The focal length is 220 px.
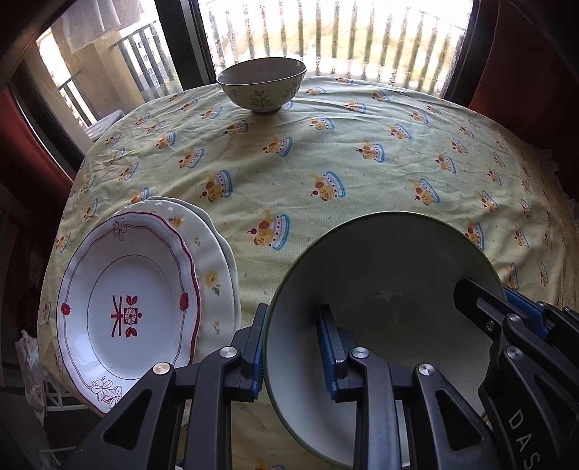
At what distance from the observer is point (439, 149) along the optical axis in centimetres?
25.0

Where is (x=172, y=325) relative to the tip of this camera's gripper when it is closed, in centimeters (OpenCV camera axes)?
(-9.0, 2.0, 1.4)

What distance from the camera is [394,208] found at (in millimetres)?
210

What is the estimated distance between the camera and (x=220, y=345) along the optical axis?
0.418ft

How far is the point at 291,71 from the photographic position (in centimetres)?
25.0

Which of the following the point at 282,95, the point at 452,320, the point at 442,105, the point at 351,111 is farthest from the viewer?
the point at 442,105

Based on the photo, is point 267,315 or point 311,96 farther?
point 311,96

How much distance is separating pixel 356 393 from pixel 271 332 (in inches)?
1.60

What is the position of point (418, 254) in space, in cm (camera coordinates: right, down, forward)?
(6.8, 0.1, 10.6)

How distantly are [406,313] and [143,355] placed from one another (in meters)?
0.193

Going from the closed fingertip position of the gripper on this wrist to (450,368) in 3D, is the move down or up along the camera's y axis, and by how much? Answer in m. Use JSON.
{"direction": "down", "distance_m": 0.032}

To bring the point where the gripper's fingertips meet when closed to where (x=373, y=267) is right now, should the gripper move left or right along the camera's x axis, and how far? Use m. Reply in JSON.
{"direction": "right", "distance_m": 0.044}

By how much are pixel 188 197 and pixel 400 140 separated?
0.282 m

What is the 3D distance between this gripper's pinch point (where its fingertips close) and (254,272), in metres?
0.068

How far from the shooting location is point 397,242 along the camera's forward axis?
0.106 metres

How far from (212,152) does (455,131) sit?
404 mm

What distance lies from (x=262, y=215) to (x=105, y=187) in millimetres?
276

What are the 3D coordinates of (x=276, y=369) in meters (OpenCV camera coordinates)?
(-0.006, 0.046, 0.079)

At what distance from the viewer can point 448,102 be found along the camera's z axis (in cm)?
31.4

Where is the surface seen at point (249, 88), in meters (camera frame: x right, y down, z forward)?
(-0.050, -0.196, 0.209)

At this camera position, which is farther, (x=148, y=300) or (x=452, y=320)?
(x=148, y=300)

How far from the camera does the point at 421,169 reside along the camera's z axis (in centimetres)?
23.2

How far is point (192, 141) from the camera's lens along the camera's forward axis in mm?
266

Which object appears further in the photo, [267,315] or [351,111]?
[351,111]

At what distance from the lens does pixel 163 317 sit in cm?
14.8

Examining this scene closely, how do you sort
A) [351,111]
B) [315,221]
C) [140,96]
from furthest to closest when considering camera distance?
1. [140,96]
2. [351,111]
3. [315,221]

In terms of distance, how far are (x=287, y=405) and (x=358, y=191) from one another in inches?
8.06
